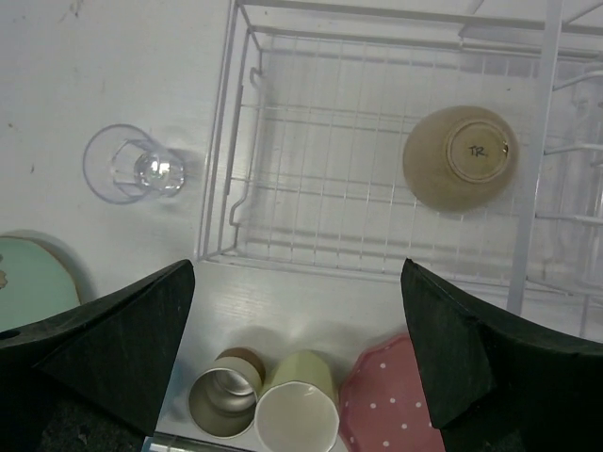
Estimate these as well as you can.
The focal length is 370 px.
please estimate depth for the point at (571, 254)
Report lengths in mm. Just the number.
445

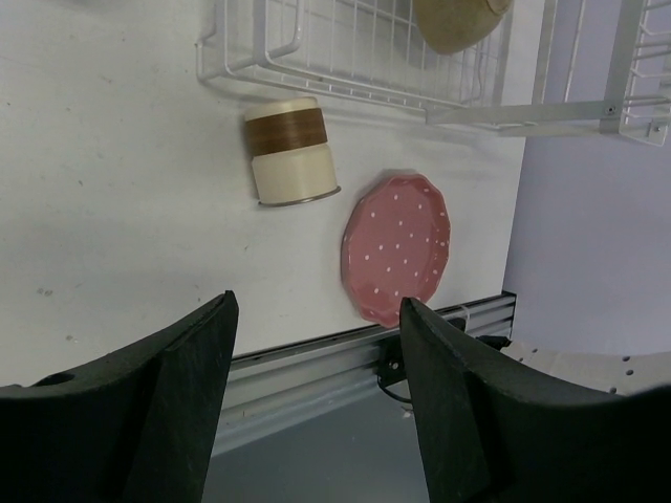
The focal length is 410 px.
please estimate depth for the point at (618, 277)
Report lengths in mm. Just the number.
671

